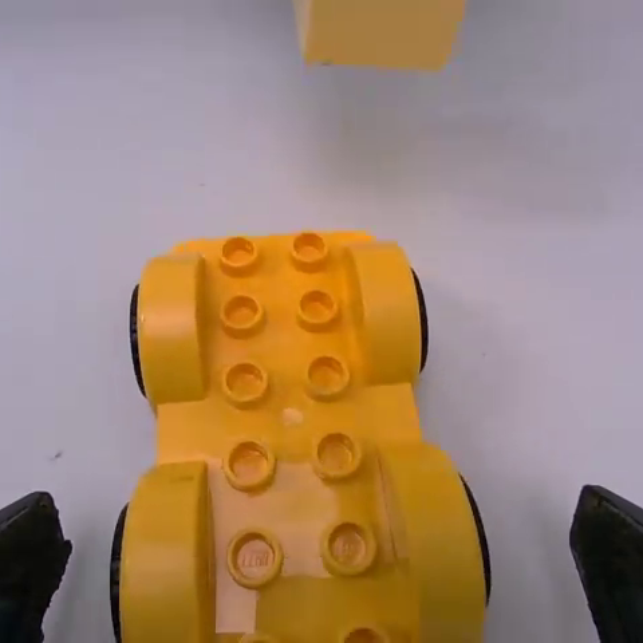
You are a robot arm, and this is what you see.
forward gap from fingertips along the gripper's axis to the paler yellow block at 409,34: 5.8 cm
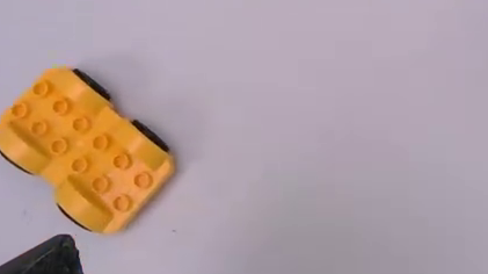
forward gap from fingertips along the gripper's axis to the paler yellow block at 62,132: 14.7 cm
